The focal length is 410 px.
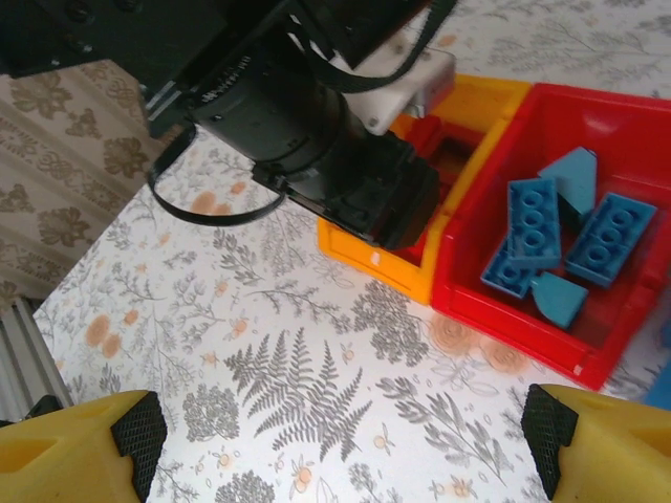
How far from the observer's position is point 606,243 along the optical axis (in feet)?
0.92

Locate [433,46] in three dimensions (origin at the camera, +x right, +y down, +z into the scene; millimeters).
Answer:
(112, -242, 481)

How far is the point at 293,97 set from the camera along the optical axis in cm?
17.2

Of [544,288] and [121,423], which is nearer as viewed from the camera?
[121,423]

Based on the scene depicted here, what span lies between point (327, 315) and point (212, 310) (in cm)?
14.0

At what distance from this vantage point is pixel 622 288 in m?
0.28

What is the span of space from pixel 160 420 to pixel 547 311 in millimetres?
252

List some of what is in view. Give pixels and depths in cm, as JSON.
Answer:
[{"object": "blue legos", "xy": [535, 225], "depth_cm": 28.0}, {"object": "red bin", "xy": [629, 116], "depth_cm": 27.0}]

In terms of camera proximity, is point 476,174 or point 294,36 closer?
point 294,36

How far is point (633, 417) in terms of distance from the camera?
0.236 feet

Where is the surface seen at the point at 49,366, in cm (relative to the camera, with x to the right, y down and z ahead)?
(-36.6, 14.6, 51.2)

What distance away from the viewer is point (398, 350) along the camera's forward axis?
33.5 cm

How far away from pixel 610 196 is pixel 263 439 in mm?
334

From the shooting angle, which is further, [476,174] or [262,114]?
[476,174]

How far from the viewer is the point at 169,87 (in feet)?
0.49

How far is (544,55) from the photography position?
0.41m

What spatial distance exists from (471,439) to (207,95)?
0.891 ft

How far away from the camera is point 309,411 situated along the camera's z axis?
1.126 ft
